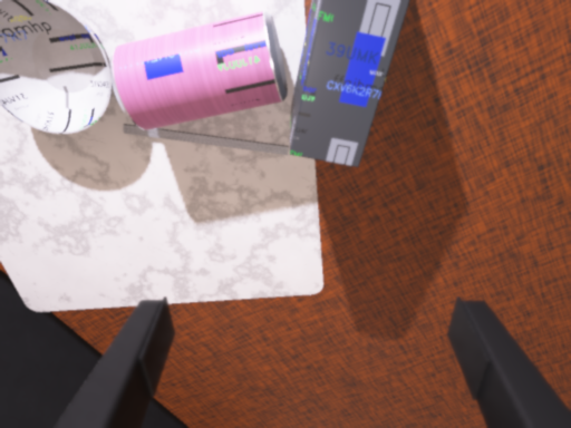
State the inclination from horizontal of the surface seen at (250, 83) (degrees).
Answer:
15
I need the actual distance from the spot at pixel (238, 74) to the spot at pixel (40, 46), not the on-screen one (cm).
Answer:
18.2
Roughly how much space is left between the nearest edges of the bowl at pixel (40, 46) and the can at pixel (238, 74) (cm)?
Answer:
0.8
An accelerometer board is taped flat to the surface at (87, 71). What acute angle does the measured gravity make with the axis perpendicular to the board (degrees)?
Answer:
0
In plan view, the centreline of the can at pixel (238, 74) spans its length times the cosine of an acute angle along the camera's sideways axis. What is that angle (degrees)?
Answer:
12
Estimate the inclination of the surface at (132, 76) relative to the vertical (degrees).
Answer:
66
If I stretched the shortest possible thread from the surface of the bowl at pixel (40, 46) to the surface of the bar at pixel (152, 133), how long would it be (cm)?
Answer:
2.7
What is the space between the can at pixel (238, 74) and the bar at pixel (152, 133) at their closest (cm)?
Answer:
2.0
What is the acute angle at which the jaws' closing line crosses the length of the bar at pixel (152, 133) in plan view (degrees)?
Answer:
9
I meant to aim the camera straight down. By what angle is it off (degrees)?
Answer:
30
